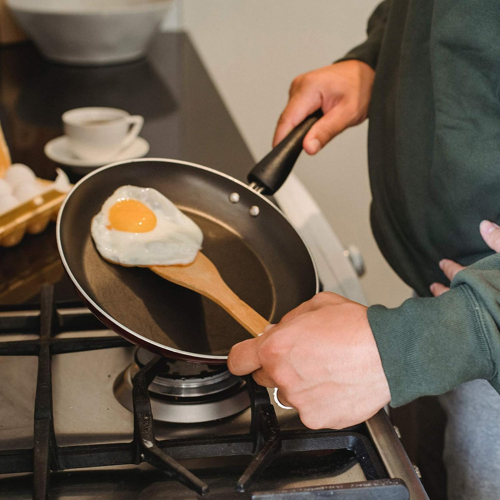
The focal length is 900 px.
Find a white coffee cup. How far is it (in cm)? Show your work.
Position in the image: (100, 131)
Edges: (65, 133), (140, 129)
Span in pixels = sqrt((140 - 65)**2 + (133 - 129)**2) = 75 px
Physical span ~ 9.9 cm
Distance = focal length * physical span / span in pixels = 900 * 9.9 / 75 = 118.8 cm
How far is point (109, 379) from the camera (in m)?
0.835
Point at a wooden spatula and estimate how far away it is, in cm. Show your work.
Position in the image: (212, 290)
Edges: (152, 265), (266, 325)
Span in pixels = sqrt((266 - 152)**2 + (325 - 265)**2) = 129 px
Physical span ~ 12.3 cm
Distance = focal length * physical span / span in pixels = 900 * 12.3 / 129 = 85.8 cm
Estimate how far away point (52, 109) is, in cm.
138.6
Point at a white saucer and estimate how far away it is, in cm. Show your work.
Position in the image: (72, 160)
Edges: (45, 153), (148, 150)
Span in pixels = sqrt((148 - 45)**2 + (153 - 150)**2) = 103 px
Physical span ~ 13.8 cm
Distance = focal length * physical span / span in pixels = 900 * 13.8 / 103 = 120.6 cm
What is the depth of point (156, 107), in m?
1.423
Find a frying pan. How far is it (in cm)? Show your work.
Position in the image: (226, 243)
Edges: (72, 279), (296, 231)
Span in pixels = sqrt((296 - 72)**2 + (279 - 231)**2) = 229 px
Physical span ~ 23.3 cm
Distance = focal length * physical span / span in pixels = 900 * 23.3 / 229 = 91.6 cm
